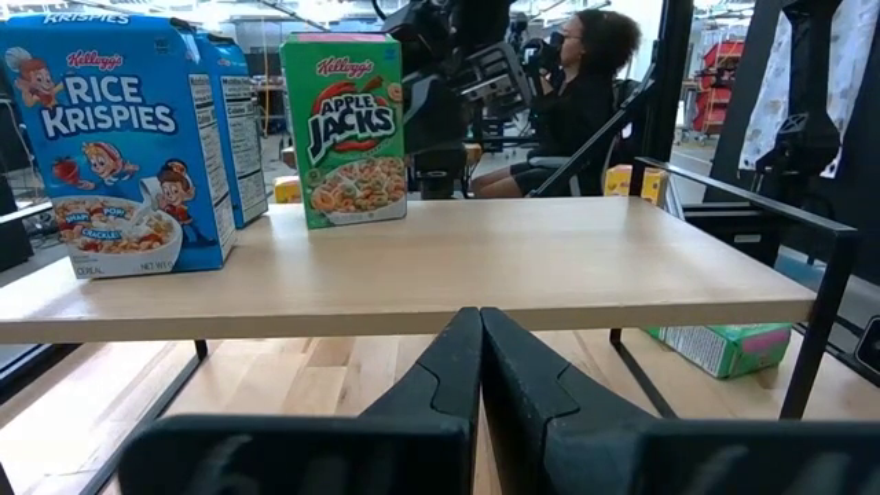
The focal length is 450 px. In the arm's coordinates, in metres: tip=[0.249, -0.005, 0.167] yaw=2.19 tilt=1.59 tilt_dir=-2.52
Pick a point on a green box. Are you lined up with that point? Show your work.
Green box: at (340, 66)
Where the gripper would land if lowered vertically: (484, 450)
Error right in the image ≈ -0.072 m
Error up in the image ≈ 0.197 m
Image right, in the arm's axes = (cos(yaw), sin(yaw)) = (cos(2.19), sin(2.19)) = (-0.580, 0.814)
Image up, in the arm's axes = (-sin(yaw), cos(yaw)) = (-0.814, -0.580)
Move = error right * image right + error up * image up = -0.072 * (-0.580, 0.814) + 0.197 * (-0.814, -0.580) = (-0.119, -0.173) m
Goal = tip + move = (0.249, -0.005) + (-0.119, -0.173) = (0.130, -0.178) m
Distance to move = sqrt((-0.119)^2 + (-0.173)^2) = 0.210 m
Lined up (within 0.02 m)? 0.210 >= 0.02, so no
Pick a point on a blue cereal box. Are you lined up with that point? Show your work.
Blue cereal box: at (105, 70)
Where the gripper would land if lowered vertically: (484, 450)
Error right in the image ≈ -0.163 m
Error up in the image ≈ 0.118 m
Image right, in the arm's axes = (cos(yaw), sin(yaw)) = (cos(2.19), sin(2.19)) = (-0.580, 0.814)
Image up, in the arm's axes = (-sin(yaw), cos(yaw)) = (-0.814, -0.580)
Move = error right * image right + error up * image up = -0.163 * (-0.580, 0.814) + 0.118 * (-0.814, -0.580) = (-0.002, -0.201) m
Goal = tip + move = (0.249, -0.005) + (-0.002, -0.201) = (0.247, -0.206) m
Distance to move = sqrt((-0.002)^2 + (-0.201)^2) = 0.201 m
Lined up (within 0.02 m)? 0.201 >= 0.02, so no
